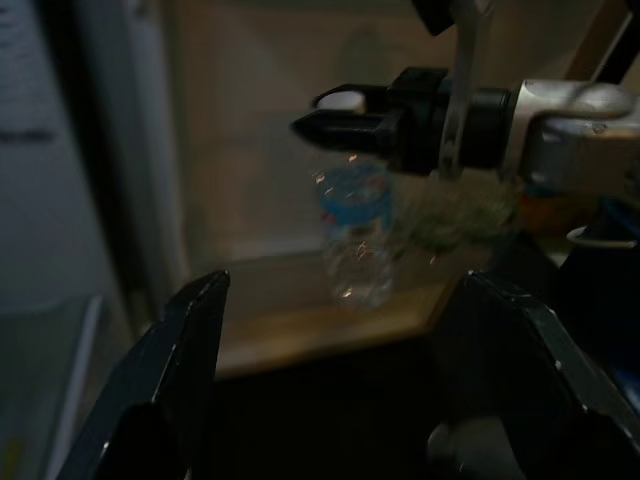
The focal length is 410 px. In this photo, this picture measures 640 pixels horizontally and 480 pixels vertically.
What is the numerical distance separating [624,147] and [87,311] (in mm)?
546

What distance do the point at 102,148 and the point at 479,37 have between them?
1.191ft

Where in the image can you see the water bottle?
(359, 235)

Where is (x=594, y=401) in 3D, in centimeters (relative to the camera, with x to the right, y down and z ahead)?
(4.4, 2.6, 6.4)

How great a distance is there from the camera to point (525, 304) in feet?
0.276

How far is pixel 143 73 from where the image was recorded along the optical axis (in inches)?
14.03

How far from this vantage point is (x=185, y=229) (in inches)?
17.98

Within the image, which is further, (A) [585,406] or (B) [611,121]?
(B) [611,121]

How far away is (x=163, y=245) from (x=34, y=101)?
0.617 feet

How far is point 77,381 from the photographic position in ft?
1.369

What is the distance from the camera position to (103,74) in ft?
1.191

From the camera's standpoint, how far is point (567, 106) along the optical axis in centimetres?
22.1

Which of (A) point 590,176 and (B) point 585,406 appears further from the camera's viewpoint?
(A) point 590,176

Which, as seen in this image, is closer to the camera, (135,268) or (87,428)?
(87,428)

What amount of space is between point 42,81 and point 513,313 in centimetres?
43.1

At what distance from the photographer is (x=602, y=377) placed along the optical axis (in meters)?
0.069

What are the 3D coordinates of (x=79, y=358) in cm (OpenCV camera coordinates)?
(-26.8, 13.2, 44.1)

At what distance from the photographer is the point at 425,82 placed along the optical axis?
0.269 m
